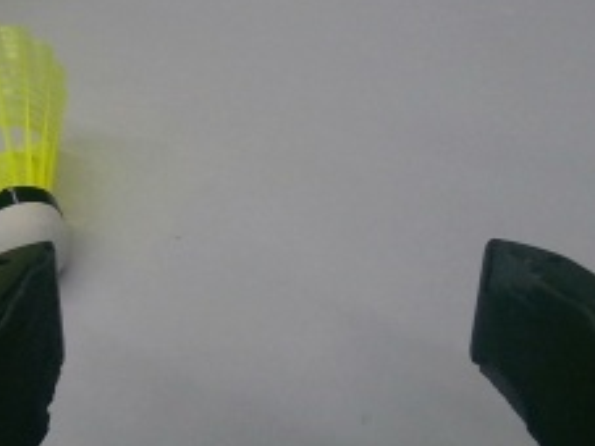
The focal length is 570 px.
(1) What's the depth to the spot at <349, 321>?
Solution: 0.163 m
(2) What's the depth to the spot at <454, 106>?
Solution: 0.242 m
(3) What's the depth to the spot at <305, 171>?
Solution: 0.211 m
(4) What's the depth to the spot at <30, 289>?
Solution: 0.079 m
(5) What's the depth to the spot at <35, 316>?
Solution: 0.080 m
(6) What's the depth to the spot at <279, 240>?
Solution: 0.185 m
